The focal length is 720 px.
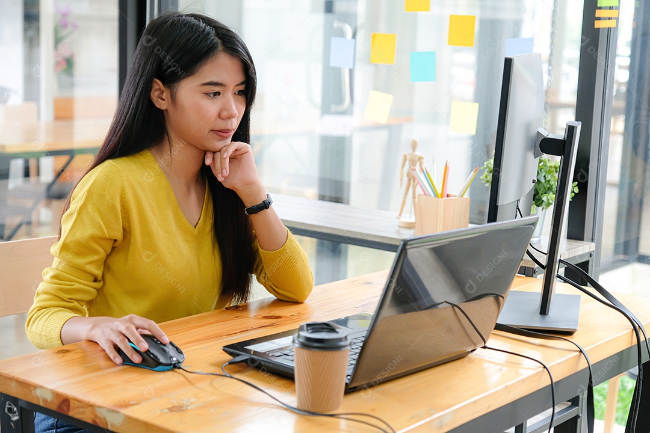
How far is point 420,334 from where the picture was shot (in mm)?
933

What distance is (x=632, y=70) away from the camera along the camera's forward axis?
2.07m

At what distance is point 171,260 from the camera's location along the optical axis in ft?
4.48

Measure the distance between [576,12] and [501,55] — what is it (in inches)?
10.9

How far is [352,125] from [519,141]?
5.04ft

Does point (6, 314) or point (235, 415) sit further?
point (6, 314)

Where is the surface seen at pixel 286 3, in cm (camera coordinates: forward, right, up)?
(284, -15, 85)

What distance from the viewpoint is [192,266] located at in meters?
1.41

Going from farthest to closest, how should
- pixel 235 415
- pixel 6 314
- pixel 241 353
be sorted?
pixel 6 314, pixel 241 353, pixel 235 415

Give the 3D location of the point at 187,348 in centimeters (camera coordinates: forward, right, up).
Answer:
(109, -21, -20)

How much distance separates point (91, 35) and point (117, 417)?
219 cm

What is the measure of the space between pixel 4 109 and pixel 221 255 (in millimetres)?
1351

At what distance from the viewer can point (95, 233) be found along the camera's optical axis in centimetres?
126

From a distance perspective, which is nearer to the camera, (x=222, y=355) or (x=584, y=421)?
(x=222, y=355)

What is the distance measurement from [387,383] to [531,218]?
0.31 m

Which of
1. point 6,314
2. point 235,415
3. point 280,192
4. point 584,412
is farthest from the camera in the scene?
point 280,192

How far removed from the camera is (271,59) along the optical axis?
9.49 feet

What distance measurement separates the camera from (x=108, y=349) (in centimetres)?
102

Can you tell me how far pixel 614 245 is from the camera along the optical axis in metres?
2.17

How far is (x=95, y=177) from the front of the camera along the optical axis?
133 cm

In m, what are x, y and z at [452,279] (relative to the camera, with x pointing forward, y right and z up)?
(0.92, 0.16, -0.08)

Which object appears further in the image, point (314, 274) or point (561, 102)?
point (314, 274)

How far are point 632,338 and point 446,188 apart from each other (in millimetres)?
910
